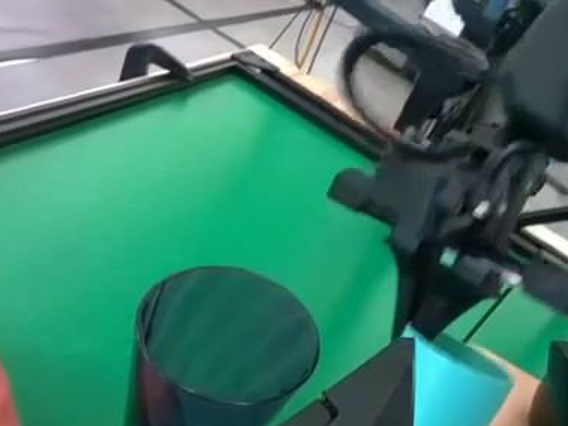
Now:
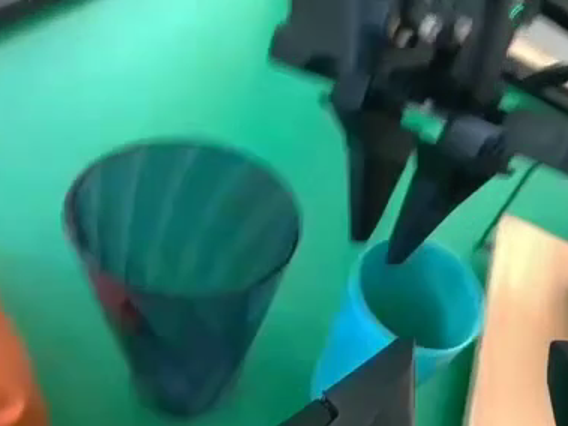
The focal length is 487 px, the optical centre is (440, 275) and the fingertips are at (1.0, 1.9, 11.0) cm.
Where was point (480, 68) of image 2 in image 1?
[500, 230]
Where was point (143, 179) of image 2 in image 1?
[191, 294]
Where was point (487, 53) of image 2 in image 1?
[506, 221]
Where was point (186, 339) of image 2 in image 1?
out of view
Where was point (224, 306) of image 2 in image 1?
[247, 413]
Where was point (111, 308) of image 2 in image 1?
[151, 404]
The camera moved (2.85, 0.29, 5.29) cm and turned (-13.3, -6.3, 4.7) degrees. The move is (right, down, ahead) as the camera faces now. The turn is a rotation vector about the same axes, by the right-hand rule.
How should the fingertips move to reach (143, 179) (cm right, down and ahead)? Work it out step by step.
Match in image 1: (191, 294)
Lens distortion: small
With the camera's turn undone = (191, 294) rotated by (13.3, 6.3, -4.7) degrees = (250, 199)
Parallax in x = 250 - 143 = 107 px
Pixels from centre = 250 - 440 = -190 px
Depth = (focal length * move right - pixels from centre * move ahead) / parallax = (487 * 2.85 - (-190) * 5.29) / 107 = (1387.95 - (-1005.1)) / 107 = 2393.05 / 107 = 22.4 cm
Right of the camera: about -13.8 cm
Down from the camera: about -4.5 cm
Offset = (right, down, depth) - fingertips = (-13.8, -4.5, 22.4) - (1.0, 1.9, 11.0) = (-14.8, -6.4, 11.4) cm
Between the fingers? no
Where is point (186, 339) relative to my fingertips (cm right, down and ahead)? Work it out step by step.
Match in image 1: out of view, so can't triangulate
Depth by eye: about 21.5 cm
Right of the camera = (x - centre x) * depth / focal length = (186 - 440) * 21.5 / 487 = -11.2 cm
Down from the camera = (y - centre y) * depth / focal length = (339 - 275) * 21.5 / 487 = 2.8 cm
Offset = (right, down, depth) - fingertips = (-11.2, 2.8, 21.5) - (1.0, 1.9, 11.0) = (-12.2, 0.9, 10.5) cm
Between the fingers? no
